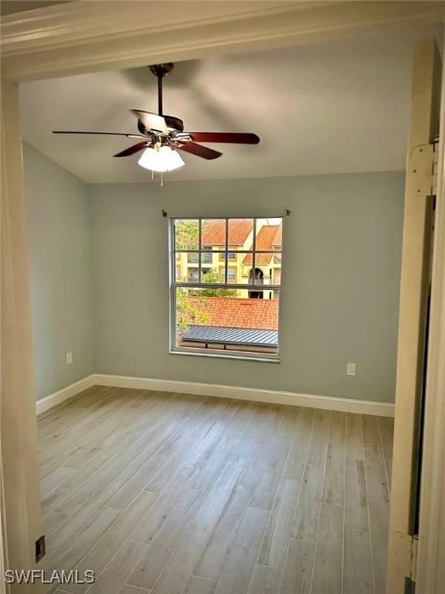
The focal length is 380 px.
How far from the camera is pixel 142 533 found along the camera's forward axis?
2.16 meters

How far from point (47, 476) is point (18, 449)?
68.4 inches

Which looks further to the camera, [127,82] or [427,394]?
[127,82]

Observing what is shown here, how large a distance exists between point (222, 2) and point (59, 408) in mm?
3866

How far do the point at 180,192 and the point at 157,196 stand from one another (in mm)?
264

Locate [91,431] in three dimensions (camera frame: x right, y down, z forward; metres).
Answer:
(-1.17, 1.20, 3.42)

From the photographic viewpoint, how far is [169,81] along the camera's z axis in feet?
7.99

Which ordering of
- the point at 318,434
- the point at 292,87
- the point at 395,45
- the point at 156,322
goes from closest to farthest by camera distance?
1. the point at 395,45
2. the point at 292,87
3. the point at 318,434
4. the point at 156,322

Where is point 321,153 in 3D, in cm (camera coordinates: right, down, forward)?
(87, -126, 338)

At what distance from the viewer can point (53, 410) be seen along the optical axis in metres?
3.87

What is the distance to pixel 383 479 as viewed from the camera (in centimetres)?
272

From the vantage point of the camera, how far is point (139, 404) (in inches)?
159

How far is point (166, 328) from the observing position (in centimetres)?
435

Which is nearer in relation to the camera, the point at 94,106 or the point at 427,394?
the point at 427,394

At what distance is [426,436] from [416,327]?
11.5 inches

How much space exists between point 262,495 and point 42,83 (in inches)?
120

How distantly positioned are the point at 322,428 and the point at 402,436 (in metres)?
2.50

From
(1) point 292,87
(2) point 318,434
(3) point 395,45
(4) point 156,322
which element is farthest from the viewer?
(4) point 156,322

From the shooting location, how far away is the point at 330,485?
2643mm

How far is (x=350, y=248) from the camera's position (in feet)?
12.2

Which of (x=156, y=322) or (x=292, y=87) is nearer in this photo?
(x=292, y=87)

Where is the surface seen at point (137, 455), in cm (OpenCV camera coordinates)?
(-67, 124, 302)

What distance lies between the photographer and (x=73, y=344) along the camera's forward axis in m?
4.23
